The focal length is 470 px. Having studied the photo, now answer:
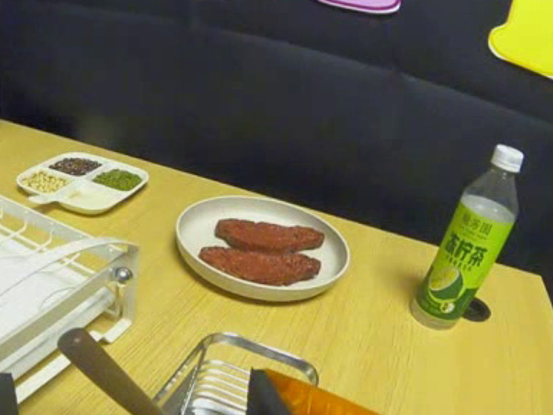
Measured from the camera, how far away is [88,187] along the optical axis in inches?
22.33

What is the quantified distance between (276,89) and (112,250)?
17.96 inches

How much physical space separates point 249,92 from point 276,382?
62.0 cm

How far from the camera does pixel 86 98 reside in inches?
29.29

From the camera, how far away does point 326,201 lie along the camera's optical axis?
0.758 m

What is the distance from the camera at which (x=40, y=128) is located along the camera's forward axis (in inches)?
30.86

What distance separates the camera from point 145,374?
0.342 meters

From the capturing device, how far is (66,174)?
585 mm

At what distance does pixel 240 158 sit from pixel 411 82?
303 mm

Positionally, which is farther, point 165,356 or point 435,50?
point 435,50

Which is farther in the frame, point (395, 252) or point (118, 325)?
point (395, 252)

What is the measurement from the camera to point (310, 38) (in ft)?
2.142

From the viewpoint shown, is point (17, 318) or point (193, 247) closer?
point (17, 318)

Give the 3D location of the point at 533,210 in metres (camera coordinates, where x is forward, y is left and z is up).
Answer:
(0.723, -0.450, -0.010)

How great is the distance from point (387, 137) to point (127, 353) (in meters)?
0.519

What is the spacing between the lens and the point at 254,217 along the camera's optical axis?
1.932 feet

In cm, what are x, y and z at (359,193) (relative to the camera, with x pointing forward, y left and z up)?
(74.5, -13.4, 2.5)
